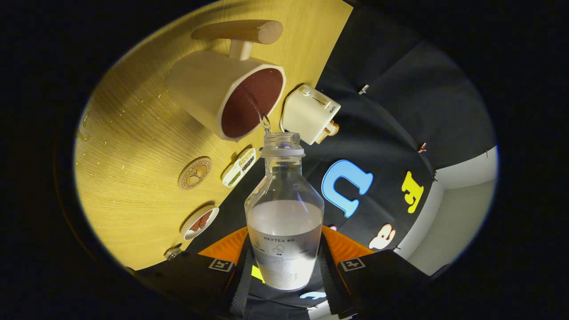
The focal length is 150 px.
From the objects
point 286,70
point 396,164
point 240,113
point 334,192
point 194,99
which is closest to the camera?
point 194,99

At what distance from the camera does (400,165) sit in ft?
2.938

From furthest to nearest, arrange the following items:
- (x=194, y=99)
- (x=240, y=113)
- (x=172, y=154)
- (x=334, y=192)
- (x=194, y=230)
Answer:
(x=334, y=192)
(x=194, y=230)
(x=172, y=154)
(x=240, y=113)
(x=194, y=99)

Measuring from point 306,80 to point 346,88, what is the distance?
63.9 cm

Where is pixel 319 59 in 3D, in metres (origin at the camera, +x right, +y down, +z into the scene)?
(0.124, -0.488, 0.424)

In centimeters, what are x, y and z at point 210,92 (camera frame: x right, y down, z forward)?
(-4.9, -5.3, 7.1)

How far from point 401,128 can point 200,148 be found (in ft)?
4.379

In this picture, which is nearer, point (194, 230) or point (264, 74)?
point (264, 74)

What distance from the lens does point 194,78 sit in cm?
7.3

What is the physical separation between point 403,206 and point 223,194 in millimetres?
1198

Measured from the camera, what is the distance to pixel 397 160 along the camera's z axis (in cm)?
89.9

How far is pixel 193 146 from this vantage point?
20.6 cm

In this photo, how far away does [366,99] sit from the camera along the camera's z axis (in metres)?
0.900

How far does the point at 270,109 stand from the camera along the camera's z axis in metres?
0.140

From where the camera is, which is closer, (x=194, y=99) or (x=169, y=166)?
(x=194, y=99)

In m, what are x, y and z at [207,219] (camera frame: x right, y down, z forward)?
(-0.272, 0.207, 0.405)

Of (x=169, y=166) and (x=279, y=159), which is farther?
(x=169, y=166)

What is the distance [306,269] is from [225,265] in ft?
0.252

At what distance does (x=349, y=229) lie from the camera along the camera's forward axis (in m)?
0.736

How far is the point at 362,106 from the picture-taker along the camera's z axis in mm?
909

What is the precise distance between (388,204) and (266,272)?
3.361ft

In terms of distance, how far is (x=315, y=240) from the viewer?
0.099 meters

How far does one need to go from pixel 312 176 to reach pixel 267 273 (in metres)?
0.699
